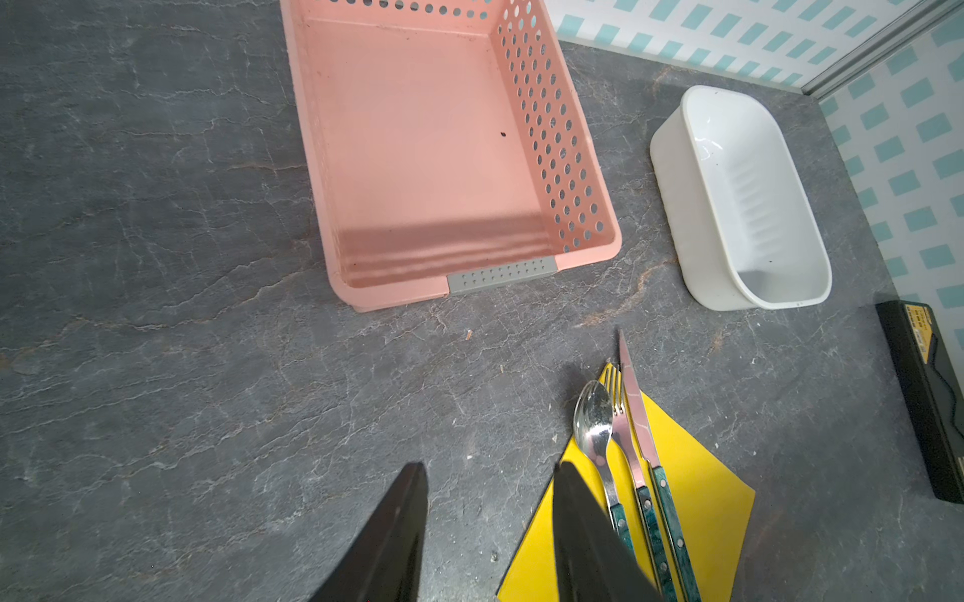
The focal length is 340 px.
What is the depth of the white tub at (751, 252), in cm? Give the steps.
Real size: about 17.0 cm
Edges: (667, 219), (800, 182)
Apparent size = sqrt((800 - 667)^2 + (219 - 182)^2) = 138 px
Distance = focal length * real size / apparent size = 340 * 17.0 / 138 = 41.9 cm
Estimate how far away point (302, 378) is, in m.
0.243
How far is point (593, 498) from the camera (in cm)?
7.9
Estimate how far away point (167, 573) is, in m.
0.196
